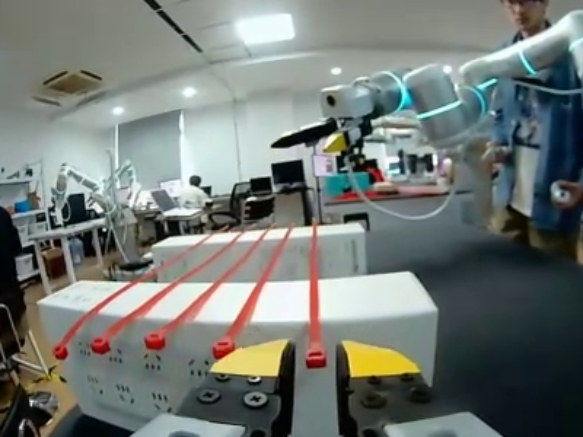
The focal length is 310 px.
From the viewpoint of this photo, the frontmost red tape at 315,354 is 0.11 metres away.
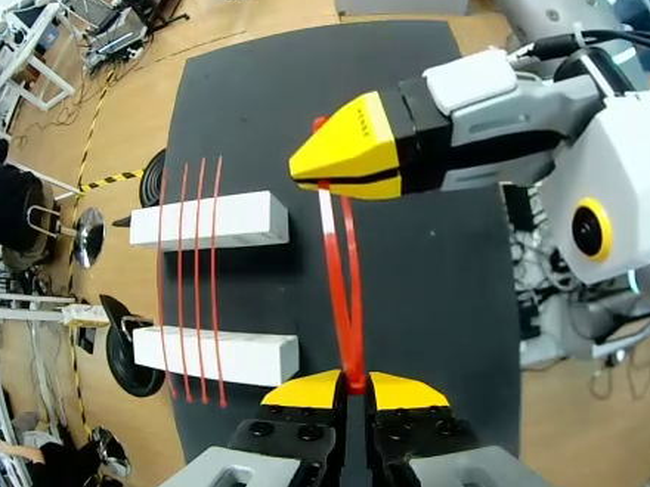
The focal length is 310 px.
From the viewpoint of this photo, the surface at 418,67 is 0.58 metres away.
